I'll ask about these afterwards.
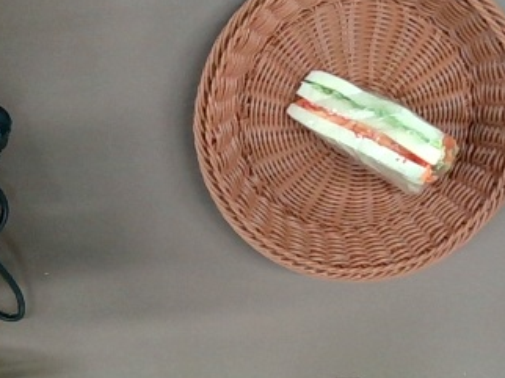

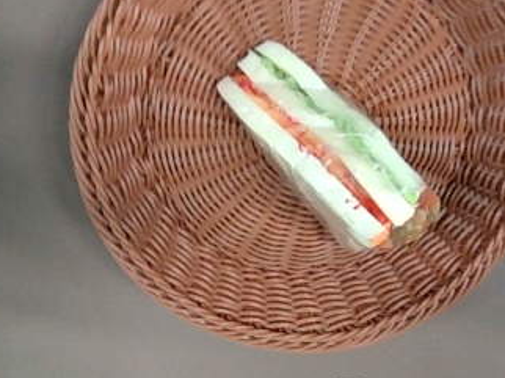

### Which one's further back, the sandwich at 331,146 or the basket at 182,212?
The basket is the farther one.

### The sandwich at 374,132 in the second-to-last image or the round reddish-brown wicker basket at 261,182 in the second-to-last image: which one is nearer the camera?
The sandwich is in front.

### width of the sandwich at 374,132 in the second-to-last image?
That'd be about 0.055 m.

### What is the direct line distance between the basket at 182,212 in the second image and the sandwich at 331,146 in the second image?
It comes to 0.138 m.

